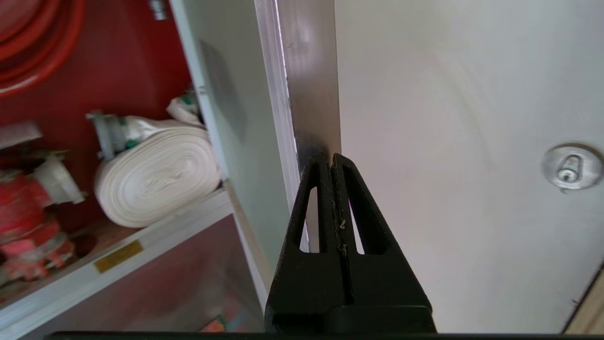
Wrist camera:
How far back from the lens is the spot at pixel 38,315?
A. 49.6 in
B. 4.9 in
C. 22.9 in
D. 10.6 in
C. 22.9 in
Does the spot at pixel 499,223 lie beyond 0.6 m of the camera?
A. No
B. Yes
A. No
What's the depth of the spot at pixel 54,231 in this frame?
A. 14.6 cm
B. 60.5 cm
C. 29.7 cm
B. 60.5 cm
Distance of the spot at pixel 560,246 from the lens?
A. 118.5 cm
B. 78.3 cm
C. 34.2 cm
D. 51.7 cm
C. 34.2 cm
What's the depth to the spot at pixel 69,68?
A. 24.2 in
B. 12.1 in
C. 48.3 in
A. 24.2 in
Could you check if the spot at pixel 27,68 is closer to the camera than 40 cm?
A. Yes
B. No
B. No
